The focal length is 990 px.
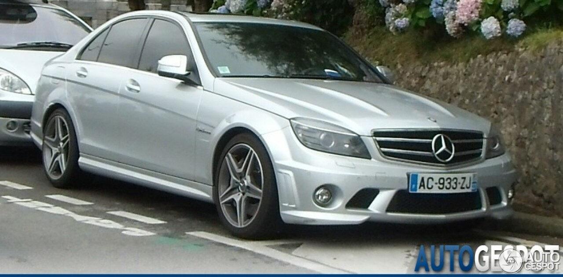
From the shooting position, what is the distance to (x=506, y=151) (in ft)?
23.3

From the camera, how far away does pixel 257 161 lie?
646 cm

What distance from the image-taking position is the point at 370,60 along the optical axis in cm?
1058

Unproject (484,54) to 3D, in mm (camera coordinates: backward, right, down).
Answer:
(-8914, 1839, -756)

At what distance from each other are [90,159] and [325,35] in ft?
7.32

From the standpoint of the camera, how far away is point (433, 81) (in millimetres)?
9453

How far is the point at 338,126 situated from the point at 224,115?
919 mm

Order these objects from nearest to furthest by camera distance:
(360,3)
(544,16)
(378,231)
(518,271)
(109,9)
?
(518,271), (378,231), (544,16), (360,3), (109,9)

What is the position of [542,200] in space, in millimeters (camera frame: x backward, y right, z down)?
(-7902, 2089, 494)

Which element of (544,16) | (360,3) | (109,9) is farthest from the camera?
(109,9)

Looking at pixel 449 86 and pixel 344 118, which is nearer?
pixel 344 118

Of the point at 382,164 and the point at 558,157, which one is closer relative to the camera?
the point at 382,164

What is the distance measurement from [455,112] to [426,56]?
9.52 feet

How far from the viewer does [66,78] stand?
28.2 ft

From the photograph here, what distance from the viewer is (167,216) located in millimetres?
7664

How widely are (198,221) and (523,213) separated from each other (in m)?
2.52

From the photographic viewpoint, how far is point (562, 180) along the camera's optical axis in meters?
7.71

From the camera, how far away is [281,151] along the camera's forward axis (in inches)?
246

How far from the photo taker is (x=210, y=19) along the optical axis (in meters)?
7.82

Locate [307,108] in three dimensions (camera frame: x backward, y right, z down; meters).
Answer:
(-6.42, 0.17, -0.19)

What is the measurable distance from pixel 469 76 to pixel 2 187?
14.2ft

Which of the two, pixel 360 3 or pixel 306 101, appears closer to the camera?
pixel 306 101

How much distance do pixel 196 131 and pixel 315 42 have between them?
61.6 inches
